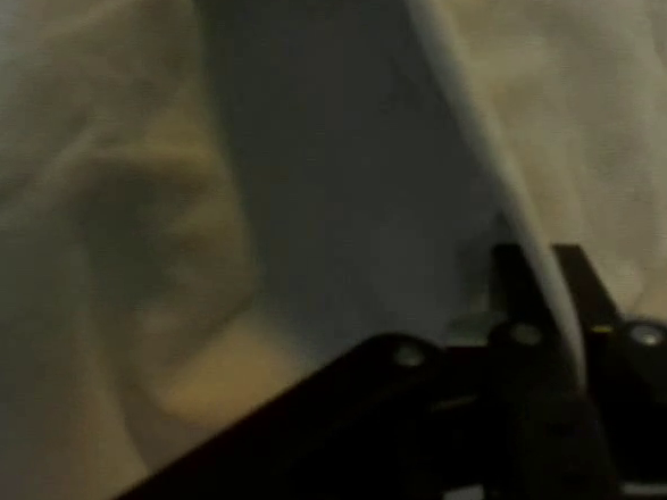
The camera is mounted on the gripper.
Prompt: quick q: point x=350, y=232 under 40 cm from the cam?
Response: Yes

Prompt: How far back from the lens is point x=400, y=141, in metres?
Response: Looks like 0.162 m.

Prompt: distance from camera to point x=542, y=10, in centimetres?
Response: Estimated at 18.7 cm.

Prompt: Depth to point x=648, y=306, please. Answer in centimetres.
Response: It's about 25.8 cm away.

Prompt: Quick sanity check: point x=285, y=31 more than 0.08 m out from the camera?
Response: Yes

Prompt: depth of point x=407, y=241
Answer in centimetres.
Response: It's roughly 16.7 cm from the lens.

